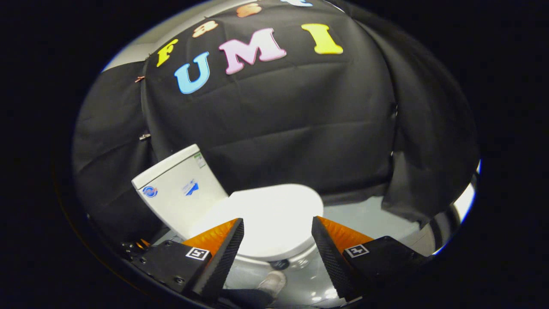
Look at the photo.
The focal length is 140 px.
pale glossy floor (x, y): (364, 214)
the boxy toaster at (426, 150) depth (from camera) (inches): no boxy toaster in view
